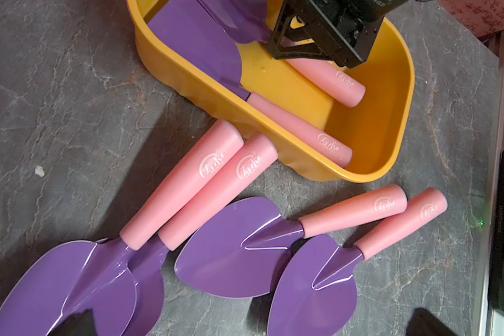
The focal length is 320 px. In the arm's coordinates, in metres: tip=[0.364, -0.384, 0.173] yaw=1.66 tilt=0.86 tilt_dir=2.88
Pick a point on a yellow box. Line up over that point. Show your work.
Yellow box: pixel (383, 128)
Spot straight below the gripper: (167, 286)
Gap right in the picture ≈ 0.178 m
Gap up in the picture ≈ 0.124 m
Picture right, in the arm's axes = (cos(yaw), sin(yaw)) = (cos(1.66), sin(1.66)) = (-0.089, 0.996)
Picture up, in the arm's axes = (-sin(yaw), cos(yaw)) = (-0.996, -0.089)
Move = gap right * picture right + gap up * picture up = 0.178 * (-0.089, 0.996) + 0.124 * (-0.996, -0.089) = (-0.139, 0.166) m
Goal = tip + move = (0.364, -0.384) + (-0.139, 0.166) = (0.225, -0.218) m
Length of the move = sqrt((-0.139)^2 + 0.166^2) = 0.217 m
Already lined up (within 0.02 m)? 0.217 >= 0.02, so no
